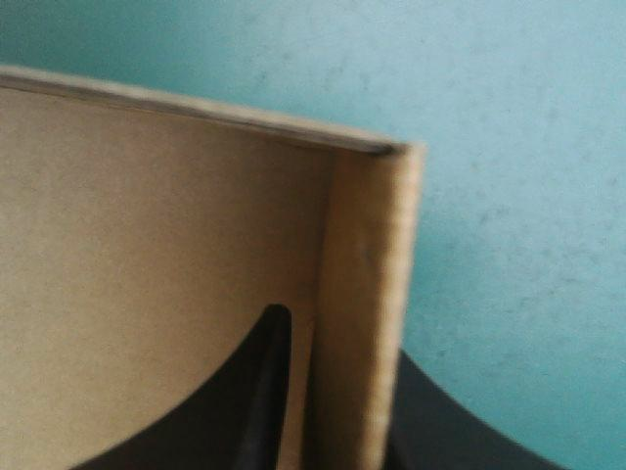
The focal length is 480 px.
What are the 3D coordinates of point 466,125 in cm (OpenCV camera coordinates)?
(4.5, -2.5, 14.1)

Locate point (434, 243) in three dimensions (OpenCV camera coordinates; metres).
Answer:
(0.037, 0.009, 0.147)

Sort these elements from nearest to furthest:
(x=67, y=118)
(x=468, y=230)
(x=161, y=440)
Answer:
(x=161, y=440) → (x=67, y=118) → (x=468, y=230)

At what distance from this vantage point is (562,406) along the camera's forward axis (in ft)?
0.51

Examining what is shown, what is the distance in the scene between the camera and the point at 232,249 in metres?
0.13

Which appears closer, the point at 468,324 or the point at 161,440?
the point at 161,440

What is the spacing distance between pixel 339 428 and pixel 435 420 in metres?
0.02

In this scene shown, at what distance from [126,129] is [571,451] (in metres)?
0.17

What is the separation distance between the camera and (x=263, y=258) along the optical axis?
0.429 feet

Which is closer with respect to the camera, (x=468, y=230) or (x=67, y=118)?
(x=67, y=118)

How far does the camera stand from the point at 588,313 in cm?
14.9

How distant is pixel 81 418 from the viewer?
0.500 feet

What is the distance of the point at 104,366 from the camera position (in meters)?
0.14

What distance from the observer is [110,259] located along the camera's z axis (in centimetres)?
13.3

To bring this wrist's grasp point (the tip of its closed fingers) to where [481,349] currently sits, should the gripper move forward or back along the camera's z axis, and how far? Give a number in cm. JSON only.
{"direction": "forward", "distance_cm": 3.0}

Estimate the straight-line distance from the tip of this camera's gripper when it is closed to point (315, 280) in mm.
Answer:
17

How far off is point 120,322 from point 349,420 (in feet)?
0.27

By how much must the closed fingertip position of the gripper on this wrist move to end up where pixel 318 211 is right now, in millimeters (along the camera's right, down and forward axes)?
(0, -33, 6)

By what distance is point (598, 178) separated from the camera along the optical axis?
0.465 ft

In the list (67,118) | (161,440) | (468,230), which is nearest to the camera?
(161,440)

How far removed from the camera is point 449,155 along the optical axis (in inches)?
5.60

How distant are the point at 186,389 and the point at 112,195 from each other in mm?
59

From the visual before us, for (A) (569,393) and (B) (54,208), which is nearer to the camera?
(B) (54,208)

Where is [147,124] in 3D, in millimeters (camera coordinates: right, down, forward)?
(-41, -22, 122)

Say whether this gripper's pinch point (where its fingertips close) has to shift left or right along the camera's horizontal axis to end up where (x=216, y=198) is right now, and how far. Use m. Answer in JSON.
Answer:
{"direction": "left", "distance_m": 0.026}

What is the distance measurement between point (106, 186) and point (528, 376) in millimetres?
137

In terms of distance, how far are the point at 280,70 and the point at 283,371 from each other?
0.08 meters
